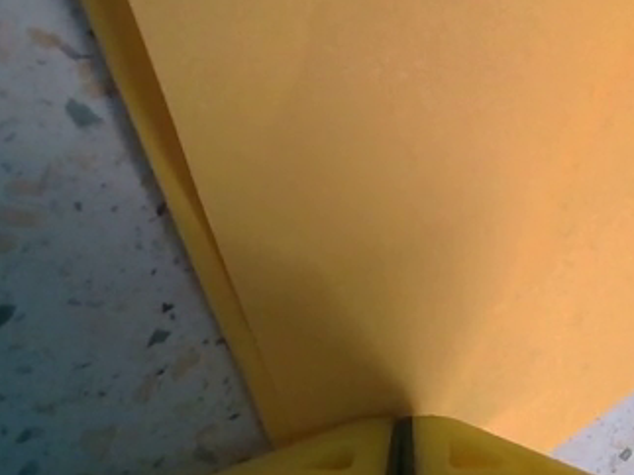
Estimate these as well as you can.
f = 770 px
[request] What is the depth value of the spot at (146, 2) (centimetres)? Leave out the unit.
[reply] 6.3
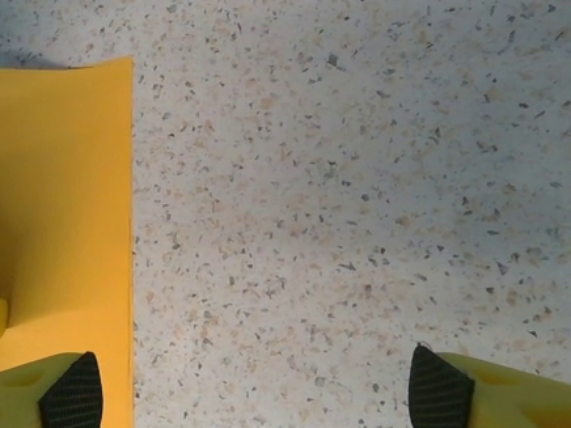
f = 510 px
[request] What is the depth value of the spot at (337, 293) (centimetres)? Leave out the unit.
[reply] 16.8
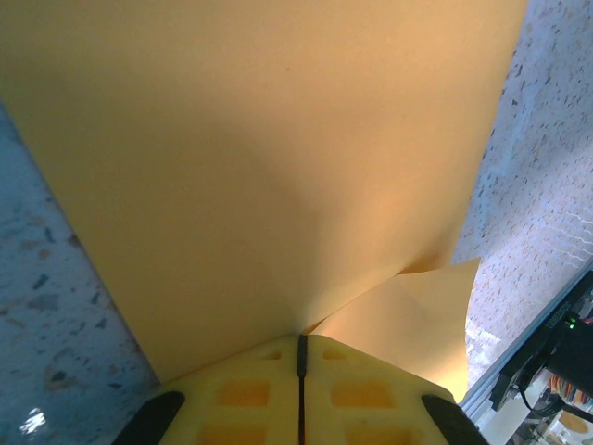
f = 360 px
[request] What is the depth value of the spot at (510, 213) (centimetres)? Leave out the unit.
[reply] 15.5
